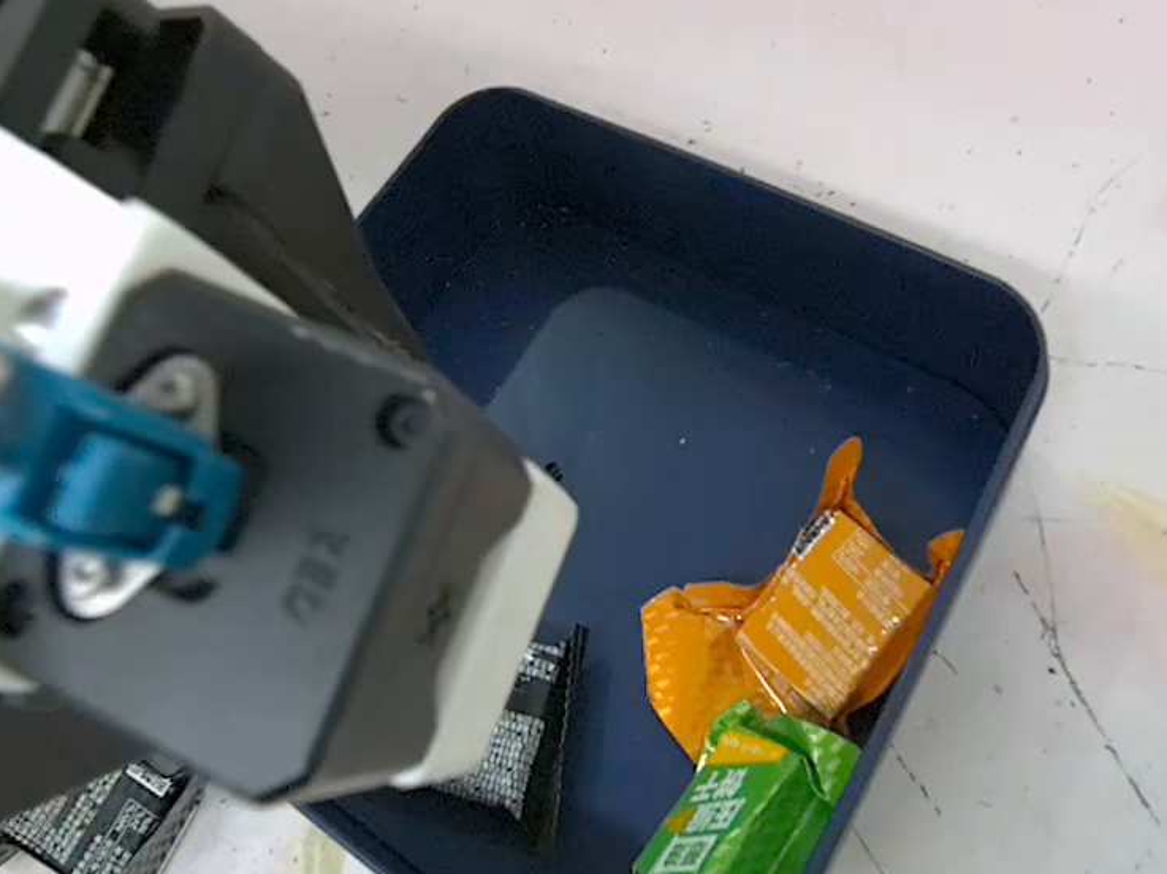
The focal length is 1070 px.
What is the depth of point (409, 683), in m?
0.092
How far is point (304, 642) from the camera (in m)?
0.086
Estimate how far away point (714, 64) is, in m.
0.388
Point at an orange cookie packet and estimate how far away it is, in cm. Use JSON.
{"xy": [809, 638], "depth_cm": 26.8}
